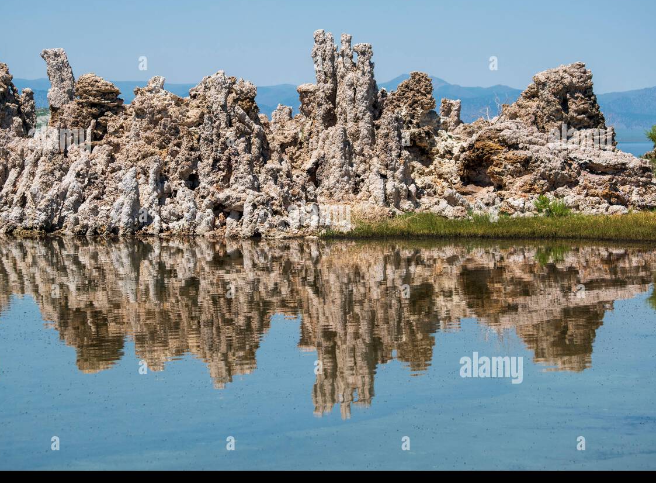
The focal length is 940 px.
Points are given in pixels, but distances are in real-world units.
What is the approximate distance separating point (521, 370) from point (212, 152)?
3062 cm

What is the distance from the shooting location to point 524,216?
138 ft

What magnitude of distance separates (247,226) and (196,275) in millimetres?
12946

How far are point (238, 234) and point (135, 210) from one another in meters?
5.88

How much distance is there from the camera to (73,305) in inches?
987

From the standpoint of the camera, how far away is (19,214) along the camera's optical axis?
48.5m

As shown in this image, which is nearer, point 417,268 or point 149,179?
point 417,268

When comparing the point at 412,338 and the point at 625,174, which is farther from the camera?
the point at 625,174

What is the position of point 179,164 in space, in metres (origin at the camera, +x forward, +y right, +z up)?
(46.84, -7.40, 3.81)

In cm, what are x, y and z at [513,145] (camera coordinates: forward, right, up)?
(4522, 887, 459)

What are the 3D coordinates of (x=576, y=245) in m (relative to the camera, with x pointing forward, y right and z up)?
(37.60, 9.88, -0.17)

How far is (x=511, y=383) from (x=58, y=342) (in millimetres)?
9926

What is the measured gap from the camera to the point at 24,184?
49.8m

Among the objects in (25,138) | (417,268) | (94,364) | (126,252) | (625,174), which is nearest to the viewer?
(94,364)

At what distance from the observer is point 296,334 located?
21.2 metres

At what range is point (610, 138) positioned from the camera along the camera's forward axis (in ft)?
157

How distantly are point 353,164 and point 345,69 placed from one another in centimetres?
498

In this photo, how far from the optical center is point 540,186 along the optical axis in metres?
43.8

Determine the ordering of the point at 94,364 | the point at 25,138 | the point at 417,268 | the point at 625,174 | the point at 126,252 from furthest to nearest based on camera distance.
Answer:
the point at 25,138 → the point at 625,174 → the point at 126,252 → the point at 417,268 → the point at 94,364

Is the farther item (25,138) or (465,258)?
(25,138)

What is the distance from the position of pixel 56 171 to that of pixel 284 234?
14250 millimetres

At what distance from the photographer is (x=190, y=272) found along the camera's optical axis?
31.3m

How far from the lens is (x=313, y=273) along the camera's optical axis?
99.8ft
